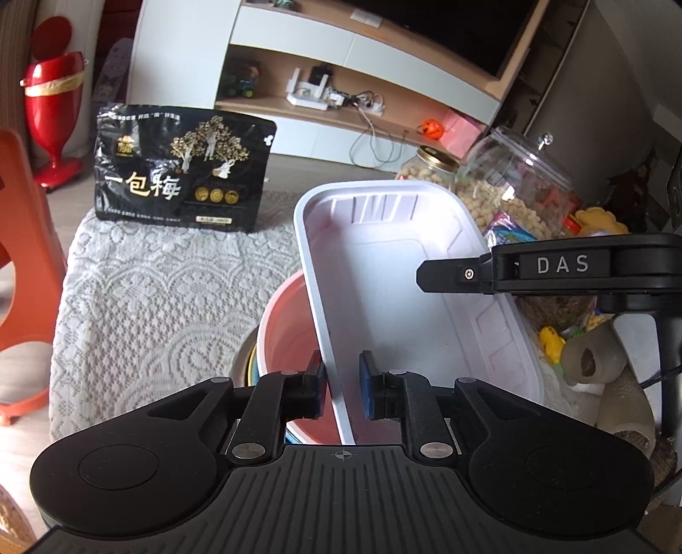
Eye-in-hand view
How far does the spot at pixel (486, 401) lie from the point of view of this shot in cm? Tell me briefly.
Looks like 8.3 centimetres.
Pick the farther one: the spot at pixel (482, 86) or the spot at pixel (537, 420). Tell me briefly.
My answer is the spot at pixel (482, 86).
Please report the distance between the lens and the spot at pixel (114, 336). Answer in cm. Tell me briefly.
I'd say 25.4 centimetres.
